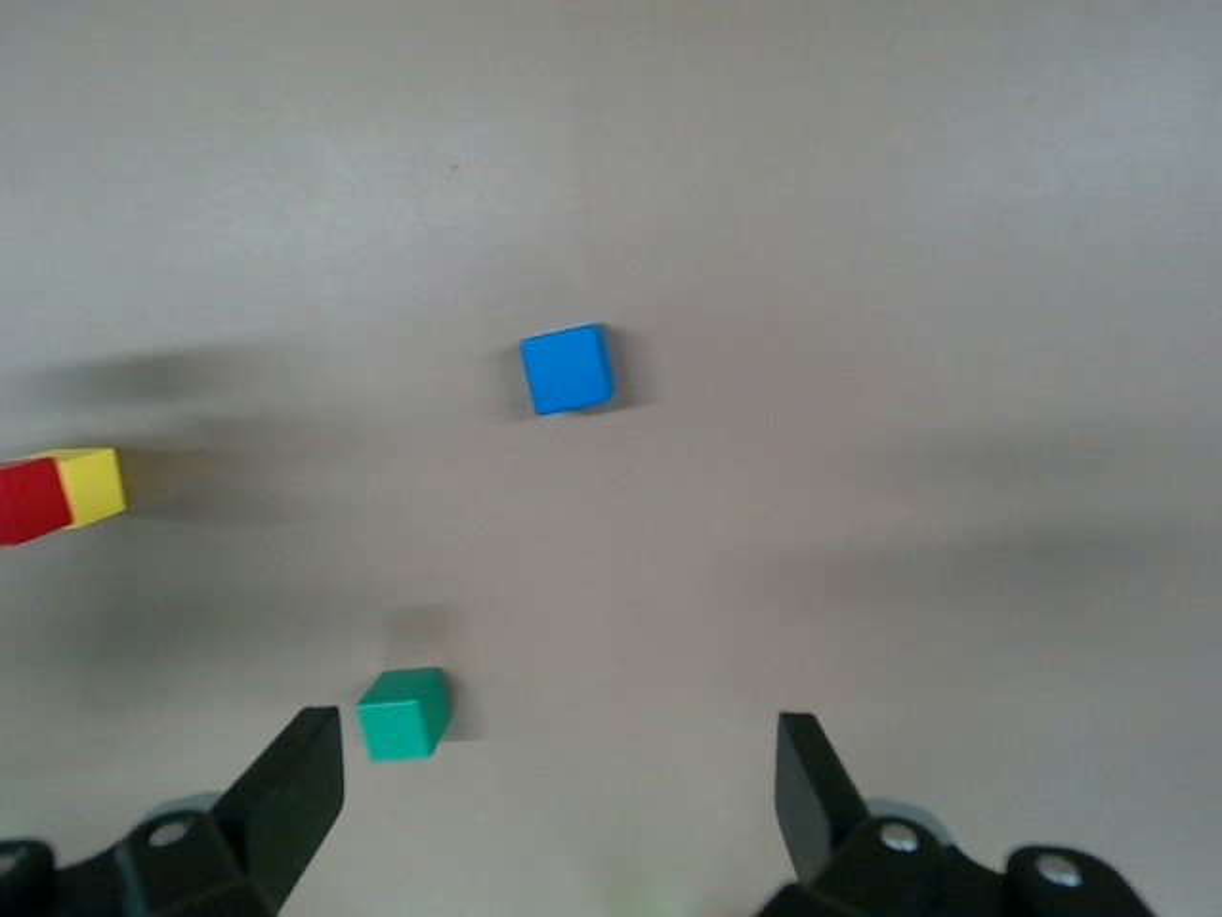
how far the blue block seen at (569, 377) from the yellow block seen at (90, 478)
37.1 centimetres.
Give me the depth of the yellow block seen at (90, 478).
54.0 centimetres.
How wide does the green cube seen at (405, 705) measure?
6.8 centimetres.
